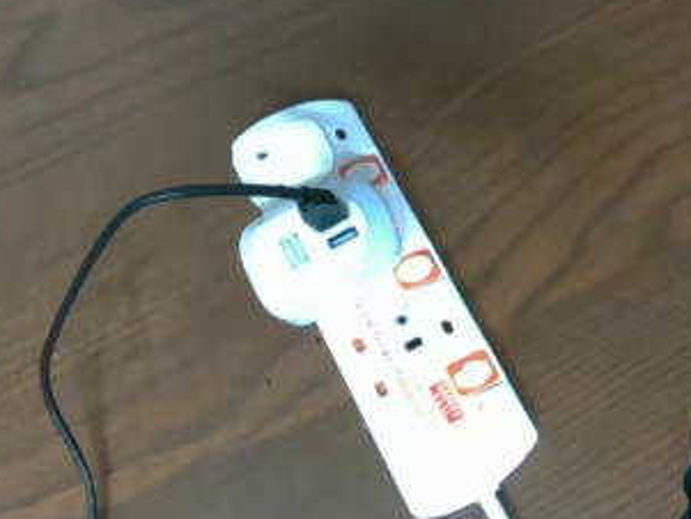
Query: Farther one, point (42, 118) or point (460, 391)?
Result: Point (42, 118).
Query: Okay, how far behind point (577, 504) does point (171, 19) sit?
Result: Roughly 3.5 inches.
Query: What distance is there between point (460, 391) and point (42, 118)?
Result: Roughly 11.2 inches.
